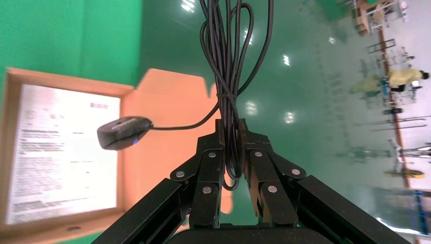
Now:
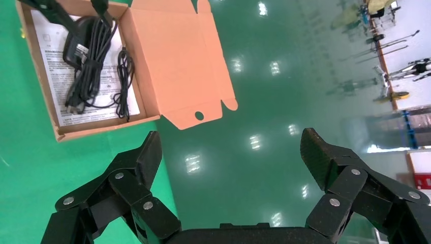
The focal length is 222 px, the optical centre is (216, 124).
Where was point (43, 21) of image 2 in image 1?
[31, 98]
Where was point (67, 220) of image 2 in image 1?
on the gripper
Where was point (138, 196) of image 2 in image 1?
on the gripper
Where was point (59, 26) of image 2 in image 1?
[47, 104]
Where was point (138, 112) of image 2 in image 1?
[114, 205]
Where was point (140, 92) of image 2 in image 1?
[122, 180]
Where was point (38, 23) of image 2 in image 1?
[24, 100]
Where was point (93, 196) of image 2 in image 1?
on the gripper
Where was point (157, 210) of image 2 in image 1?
on the gripper
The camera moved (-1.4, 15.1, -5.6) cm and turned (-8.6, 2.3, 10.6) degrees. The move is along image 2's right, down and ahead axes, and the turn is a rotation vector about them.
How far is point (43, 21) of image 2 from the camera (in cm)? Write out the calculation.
Match in image 1: (31, 98)
Lens distortion: small
Corrected for the turn = (31, 98) rotated by (8.6, -2.3, -10.6) degrees = (7, 100)
Disparity in y = 100 - 21 = 79 px
Pixels from centre = 100 - 124 = -24 px
Depth = (focal length * move down - pixels from centre * move ahead) / disparity = (222 * 15.1 - (-24) * (-5.6)) / 79 = (3352.2 - 134.4) / 79 = 3217.8 / 79 = 40.7 cm
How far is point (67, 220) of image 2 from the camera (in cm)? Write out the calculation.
Match in image 1: it moves with the camera, so can't triangulate
Depth ≈ 7.7 cm
